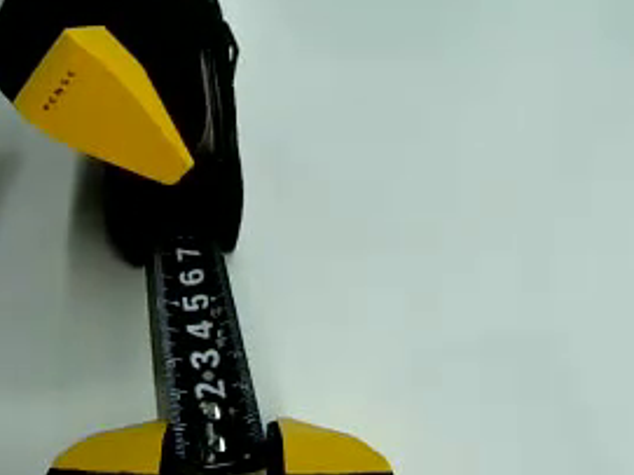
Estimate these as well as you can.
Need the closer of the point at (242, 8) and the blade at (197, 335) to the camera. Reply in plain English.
Of the point at (242, 8) and the blade at (197, 335), the lower depth value goes to the blade at (197, 335).
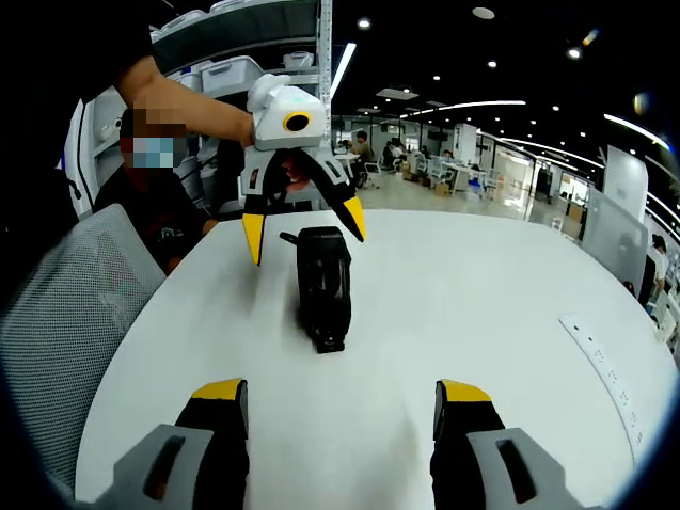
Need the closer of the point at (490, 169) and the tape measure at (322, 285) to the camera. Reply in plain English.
Of the point at (490, 169) and the tape measure at (322, 285), the lower depth value goes to the tape measure at (322, 285).
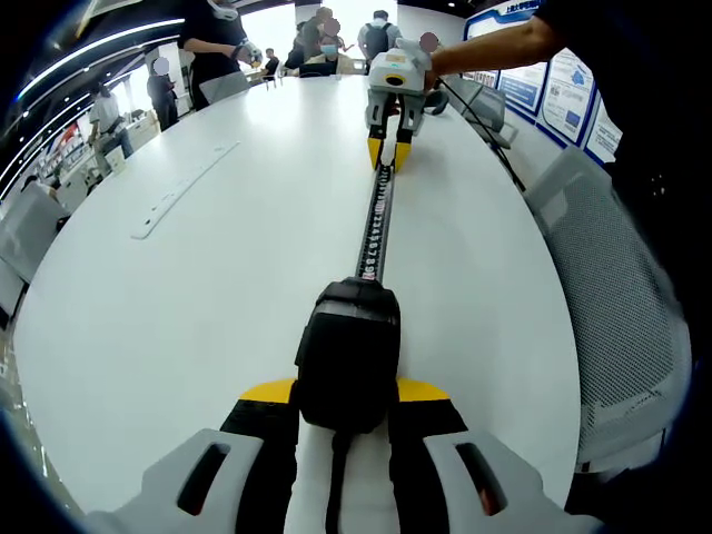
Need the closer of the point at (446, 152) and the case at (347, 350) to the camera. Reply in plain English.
Of the point at (446, 152) and the case at (347, 350), the lower depth value goes to the case at (347, 350).
